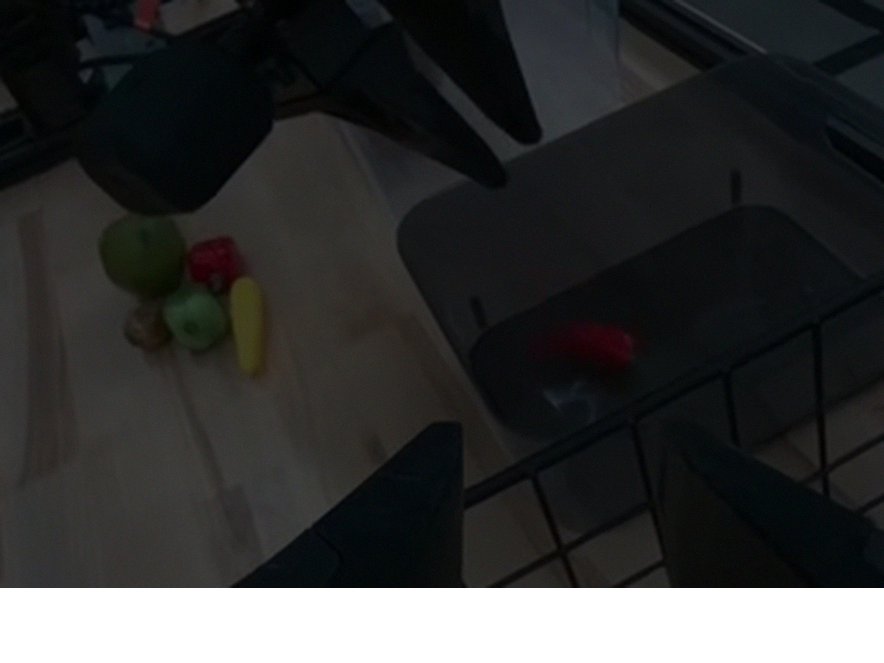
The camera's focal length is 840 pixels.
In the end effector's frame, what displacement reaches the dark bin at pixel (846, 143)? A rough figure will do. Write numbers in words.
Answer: Fourteen centimetres right; zero centimetres up; twenty-seven centimetres forward.
